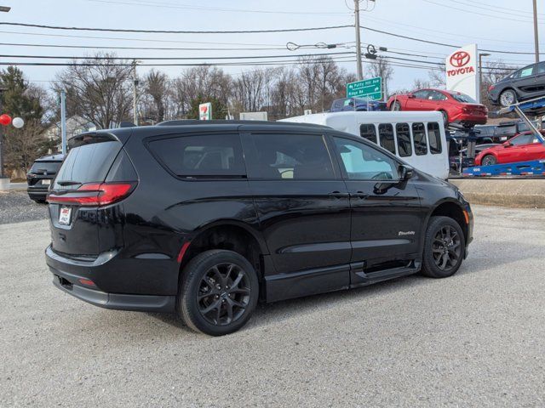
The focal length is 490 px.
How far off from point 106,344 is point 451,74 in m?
30.8

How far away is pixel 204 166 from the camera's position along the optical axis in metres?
4.30

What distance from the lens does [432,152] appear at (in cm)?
1466

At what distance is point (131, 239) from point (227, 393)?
1426 mm

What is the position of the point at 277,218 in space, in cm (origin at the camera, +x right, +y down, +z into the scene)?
(4, 13, 453)

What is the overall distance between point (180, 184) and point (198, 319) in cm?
113

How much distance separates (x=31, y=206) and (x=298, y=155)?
46.6ft

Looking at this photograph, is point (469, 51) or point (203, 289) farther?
point (469, 51)

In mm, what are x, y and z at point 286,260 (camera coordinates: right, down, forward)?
(131, 527, 4605)

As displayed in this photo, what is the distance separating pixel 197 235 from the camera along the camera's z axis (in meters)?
4.09

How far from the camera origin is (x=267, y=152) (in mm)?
4730

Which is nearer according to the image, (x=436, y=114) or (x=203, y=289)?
(x=203, y=289)

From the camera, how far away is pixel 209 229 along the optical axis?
4227 millimetres

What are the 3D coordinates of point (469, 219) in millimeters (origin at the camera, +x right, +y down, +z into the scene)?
(2498, 200, 6266)

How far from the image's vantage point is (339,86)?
79.2 m

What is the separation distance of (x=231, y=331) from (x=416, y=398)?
175cm

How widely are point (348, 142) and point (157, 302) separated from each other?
8.93ft

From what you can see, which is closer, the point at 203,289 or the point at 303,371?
the point at 303,371

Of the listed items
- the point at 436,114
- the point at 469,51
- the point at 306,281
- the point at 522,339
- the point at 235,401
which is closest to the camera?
the point at 235,401

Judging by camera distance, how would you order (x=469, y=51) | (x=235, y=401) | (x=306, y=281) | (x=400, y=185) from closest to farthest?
(x=235, y=401), (x=306, y=281), (x=400, y=185), (x=469, y=51)

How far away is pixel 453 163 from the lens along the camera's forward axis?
1984 centimetres

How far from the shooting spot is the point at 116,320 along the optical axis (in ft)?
15.5

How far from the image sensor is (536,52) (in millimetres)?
33062
